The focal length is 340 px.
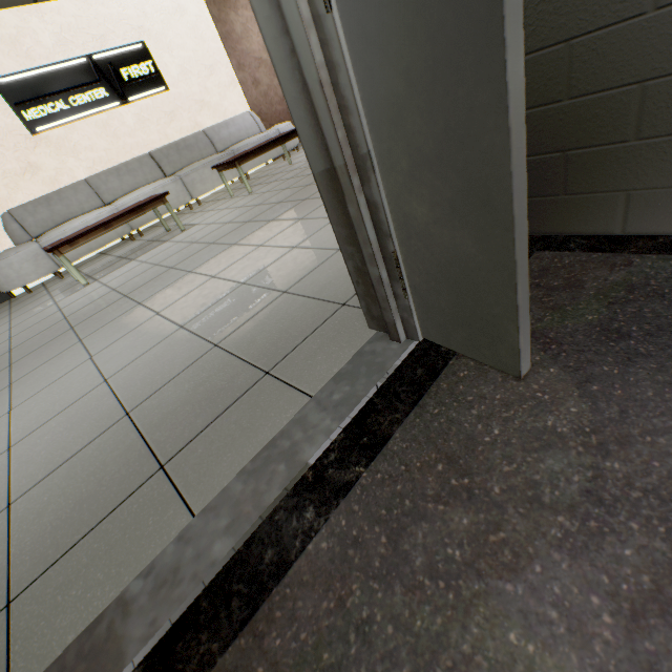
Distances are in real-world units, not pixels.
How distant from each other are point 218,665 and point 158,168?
748 centimetres

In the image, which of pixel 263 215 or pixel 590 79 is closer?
pixel 590 79

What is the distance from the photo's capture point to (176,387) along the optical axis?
1.57m

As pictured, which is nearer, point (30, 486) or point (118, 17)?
point (30, 486)

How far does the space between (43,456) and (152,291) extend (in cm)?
176

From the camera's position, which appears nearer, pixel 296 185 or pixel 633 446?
pixel 633 446

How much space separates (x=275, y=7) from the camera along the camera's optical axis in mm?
792

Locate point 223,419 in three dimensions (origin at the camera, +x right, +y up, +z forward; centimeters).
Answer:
(-43, -32, 128)

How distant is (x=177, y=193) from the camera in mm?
6062

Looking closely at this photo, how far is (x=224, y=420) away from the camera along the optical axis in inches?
50.0

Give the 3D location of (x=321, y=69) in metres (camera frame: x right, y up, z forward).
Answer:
(-0.03, 0.63, 0.79)

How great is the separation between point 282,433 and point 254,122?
817cm

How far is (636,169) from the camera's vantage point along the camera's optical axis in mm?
1162

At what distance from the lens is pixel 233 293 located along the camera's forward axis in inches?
88.7

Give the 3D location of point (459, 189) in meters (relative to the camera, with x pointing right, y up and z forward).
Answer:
(0.27, 0.32, 0.74)

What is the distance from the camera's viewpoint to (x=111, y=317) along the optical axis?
2.78m

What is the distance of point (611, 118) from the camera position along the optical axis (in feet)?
3.69

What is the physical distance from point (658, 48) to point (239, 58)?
27.9ft

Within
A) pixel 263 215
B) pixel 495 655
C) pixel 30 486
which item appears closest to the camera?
pixel 495 655

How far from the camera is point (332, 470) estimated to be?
0.94m

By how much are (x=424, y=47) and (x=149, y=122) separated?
7.60 m

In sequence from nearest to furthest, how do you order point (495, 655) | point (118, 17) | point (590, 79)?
point (495, 655) < point (590, 79) < point (118, 17)

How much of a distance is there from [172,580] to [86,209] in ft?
22.2
